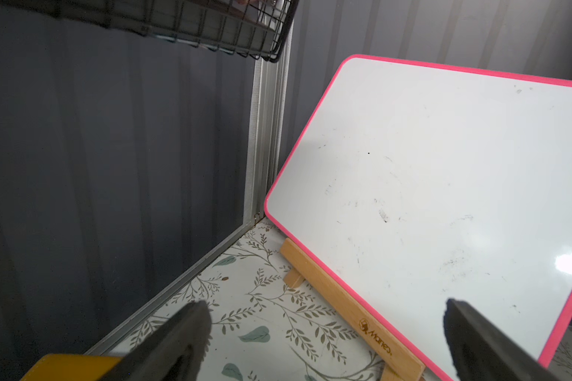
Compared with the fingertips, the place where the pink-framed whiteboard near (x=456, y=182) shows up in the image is higher.
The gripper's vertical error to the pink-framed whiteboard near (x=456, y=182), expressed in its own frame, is 37 mm down.
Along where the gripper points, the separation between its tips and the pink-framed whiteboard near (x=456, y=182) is 162 mm.
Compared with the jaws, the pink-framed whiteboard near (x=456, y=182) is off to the right.
